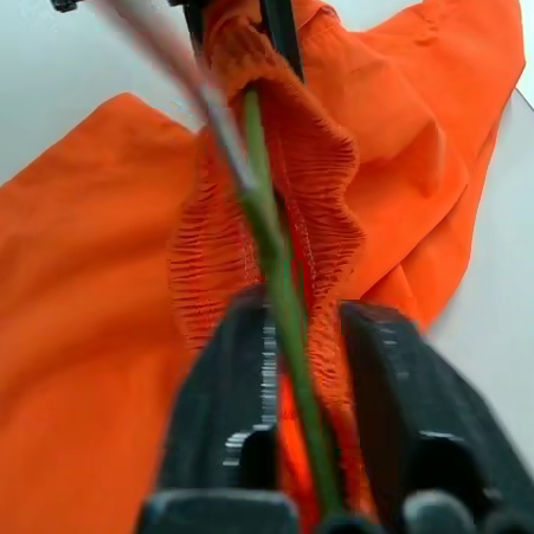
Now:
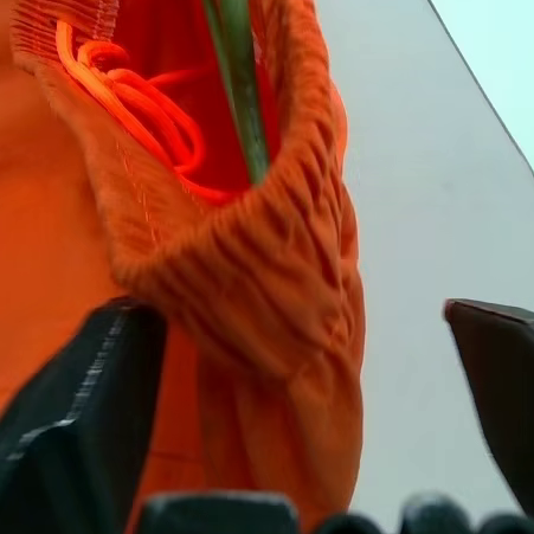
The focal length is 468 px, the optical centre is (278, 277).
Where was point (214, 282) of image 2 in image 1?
moved
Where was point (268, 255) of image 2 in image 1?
moved
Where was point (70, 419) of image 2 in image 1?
on the gripper
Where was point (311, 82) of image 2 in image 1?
moved
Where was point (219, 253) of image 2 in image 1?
moved
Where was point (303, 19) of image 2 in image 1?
moved
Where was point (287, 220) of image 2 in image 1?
moved
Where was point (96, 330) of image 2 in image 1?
on the gripper
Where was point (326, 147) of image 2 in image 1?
moved
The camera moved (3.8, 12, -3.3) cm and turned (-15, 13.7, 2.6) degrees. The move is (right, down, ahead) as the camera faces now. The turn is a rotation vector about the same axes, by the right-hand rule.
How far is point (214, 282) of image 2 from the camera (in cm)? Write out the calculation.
Same point in image 1: it moved, so can't triangulate
Depth ~ 7.5 cm
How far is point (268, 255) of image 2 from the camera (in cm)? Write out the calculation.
Same point in image 1: it moved, so can't triangulate
Depth ~ 7.3 cm
